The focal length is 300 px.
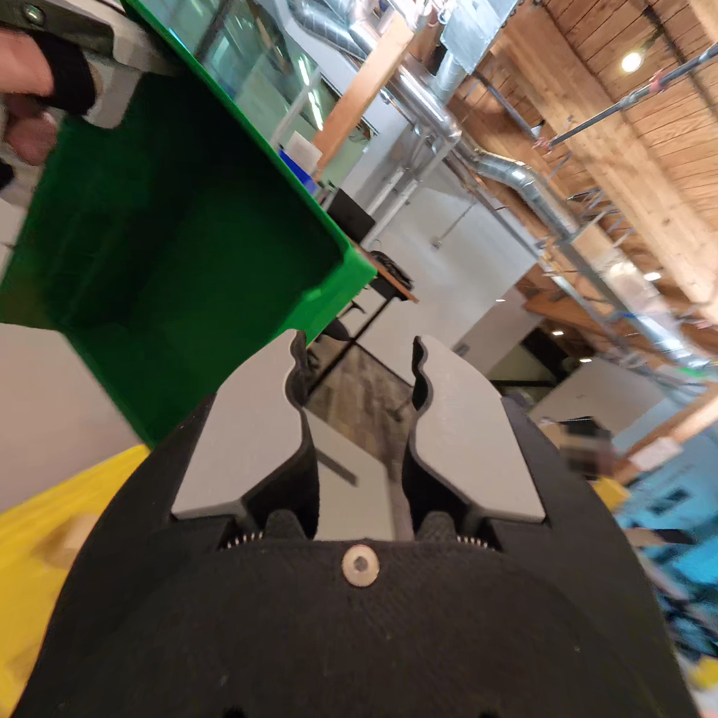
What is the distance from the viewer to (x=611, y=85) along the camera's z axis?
2.416 m

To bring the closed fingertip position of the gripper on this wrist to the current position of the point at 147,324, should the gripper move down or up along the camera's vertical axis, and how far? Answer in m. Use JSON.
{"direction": "up", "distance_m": 0.026}

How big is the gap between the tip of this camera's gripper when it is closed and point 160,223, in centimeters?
25.1

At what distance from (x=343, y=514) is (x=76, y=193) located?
0.700 meters

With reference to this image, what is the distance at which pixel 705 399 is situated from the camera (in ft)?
11.213

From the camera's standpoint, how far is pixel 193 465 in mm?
69

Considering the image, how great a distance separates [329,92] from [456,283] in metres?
3.046

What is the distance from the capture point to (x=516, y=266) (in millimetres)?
4775

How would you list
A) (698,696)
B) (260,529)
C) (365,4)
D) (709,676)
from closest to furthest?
(260,529) < (698,696) < (709,676) < (365,4)

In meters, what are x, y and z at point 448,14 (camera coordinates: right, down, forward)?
(0.587, -2.252, 1.966)

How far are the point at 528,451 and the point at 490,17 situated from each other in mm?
2650

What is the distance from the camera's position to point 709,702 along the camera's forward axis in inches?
40.77

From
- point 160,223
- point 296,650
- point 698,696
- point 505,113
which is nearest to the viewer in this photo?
point 296,650

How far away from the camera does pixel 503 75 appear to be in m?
3.089

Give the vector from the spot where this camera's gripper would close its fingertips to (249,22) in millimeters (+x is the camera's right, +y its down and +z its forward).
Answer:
(-1295, -3966, 3421)

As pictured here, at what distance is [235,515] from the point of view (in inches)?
2.39

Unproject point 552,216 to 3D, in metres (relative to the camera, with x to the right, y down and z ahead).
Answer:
(1.962, -1.447, 3.054)

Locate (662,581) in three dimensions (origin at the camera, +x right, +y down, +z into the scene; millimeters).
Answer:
(2777, 2035, 2757)

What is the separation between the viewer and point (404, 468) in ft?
0.260

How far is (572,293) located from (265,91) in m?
5.158

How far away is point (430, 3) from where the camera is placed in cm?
198.7

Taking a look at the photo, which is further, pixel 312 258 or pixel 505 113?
pixel 505 113

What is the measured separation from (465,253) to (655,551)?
17.687ft

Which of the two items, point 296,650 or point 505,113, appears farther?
point 505,113

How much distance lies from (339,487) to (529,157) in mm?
4556

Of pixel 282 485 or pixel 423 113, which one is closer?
pixel 282 485

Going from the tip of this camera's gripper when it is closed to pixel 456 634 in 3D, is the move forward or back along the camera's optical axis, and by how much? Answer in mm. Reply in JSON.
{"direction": "back", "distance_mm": 101}
